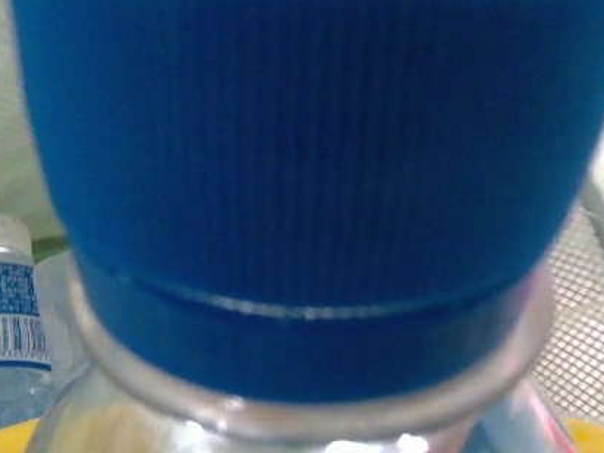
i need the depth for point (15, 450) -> 7.3 cm.
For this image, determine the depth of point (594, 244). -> 21.6 cm.
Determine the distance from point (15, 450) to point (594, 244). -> 20.8 cm.
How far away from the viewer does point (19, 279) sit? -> 20.9 cm.
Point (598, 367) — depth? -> 21.1 cm.
